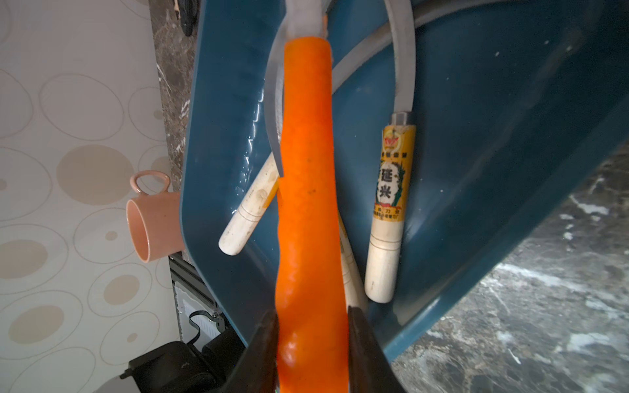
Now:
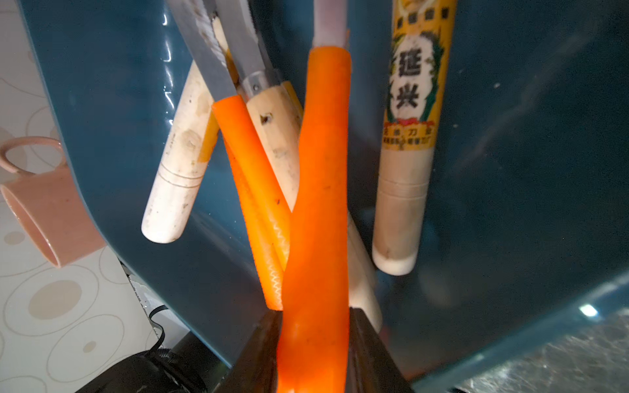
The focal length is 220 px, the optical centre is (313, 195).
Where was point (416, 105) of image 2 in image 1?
[389, 197]
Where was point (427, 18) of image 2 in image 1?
[395, 156]
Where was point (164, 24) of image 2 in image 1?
[255, 121]
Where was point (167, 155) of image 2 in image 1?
[246, 201]
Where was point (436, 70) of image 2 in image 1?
[400, 181]
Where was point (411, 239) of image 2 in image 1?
[388, 277]
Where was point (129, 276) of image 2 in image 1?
[174, 283]
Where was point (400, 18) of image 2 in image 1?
[382, 152]
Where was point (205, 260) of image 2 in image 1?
[246, 274]
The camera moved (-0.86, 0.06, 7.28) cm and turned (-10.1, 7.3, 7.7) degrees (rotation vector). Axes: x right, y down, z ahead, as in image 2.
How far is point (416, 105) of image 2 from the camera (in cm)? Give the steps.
Match in image 1: (389, 197)
Lens distortion: small
With the camera's turn undone = (389, 197) rotated by (10.1, -7.3, -7.7) degrees = (357, 150)
Parallax in x = 357 - 416 = -59 px
Pixels from centre = 357 - 313 = 44 px
Depth = (focal length * move right - pixels from centre * move ahead) / parallax = (220 * (-0.86) - 44 * 7.28) / (-59) = (-189.2 - 320.32) / (-59) = -509.52 / (-59) = 8.6 cm
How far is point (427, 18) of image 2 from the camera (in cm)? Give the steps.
Match in image 1: (395, 156)
Lens distortion: small, but non-square pixels can throw off triangulation
Estimated depth ≈ 7.7 cm
